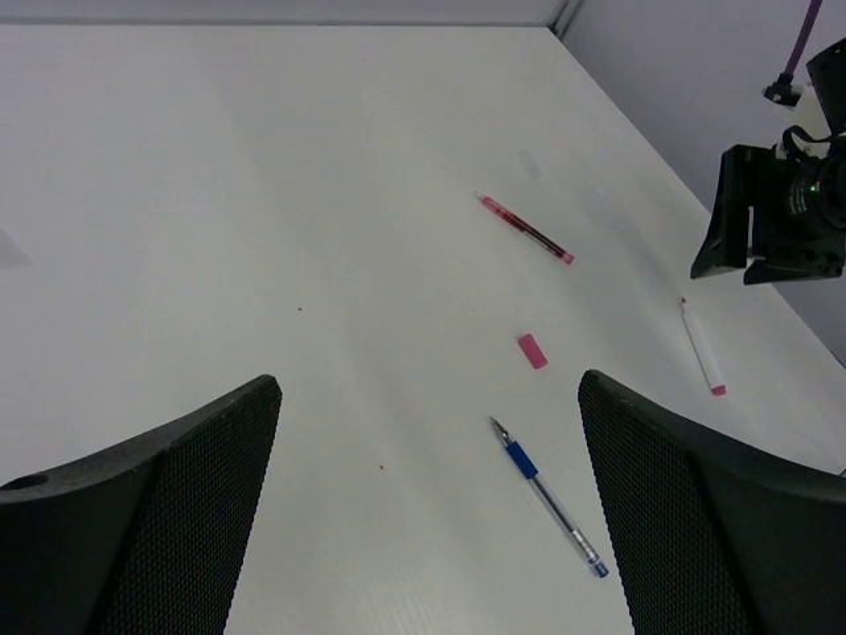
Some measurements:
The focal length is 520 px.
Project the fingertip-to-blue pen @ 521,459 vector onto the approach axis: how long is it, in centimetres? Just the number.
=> 8.8
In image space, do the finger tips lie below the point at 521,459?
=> no
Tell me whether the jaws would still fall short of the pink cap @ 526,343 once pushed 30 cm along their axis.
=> no
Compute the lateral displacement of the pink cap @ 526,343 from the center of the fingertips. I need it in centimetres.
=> 8.7 to the right
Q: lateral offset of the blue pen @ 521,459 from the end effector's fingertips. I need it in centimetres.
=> 7.1 to the right
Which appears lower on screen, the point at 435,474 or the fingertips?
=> the point at 435,474
